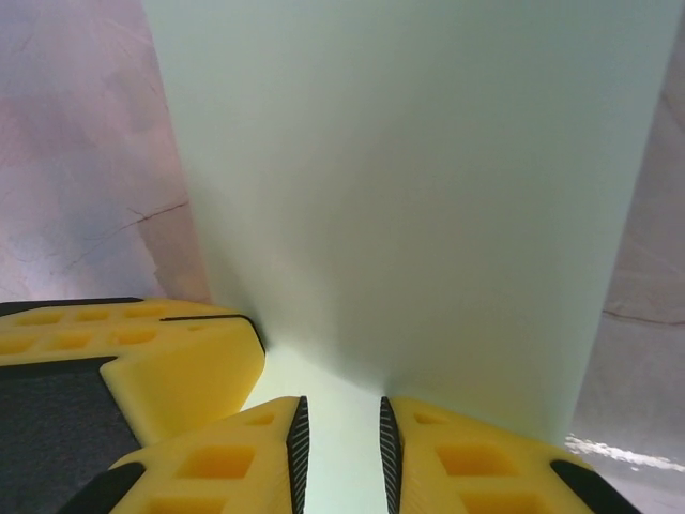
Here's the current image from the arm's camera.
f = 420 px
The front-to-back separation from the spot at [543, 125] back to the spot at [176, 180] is 45 millimeters.
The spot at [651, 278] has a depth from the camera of 63 millimeters.
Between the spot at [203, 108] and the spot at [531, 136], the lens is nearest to the spot at [531, 136].
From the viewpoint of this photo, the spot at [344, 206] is 85 millimeters away.
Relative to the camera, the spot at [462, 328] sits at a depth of 84 millimeters.
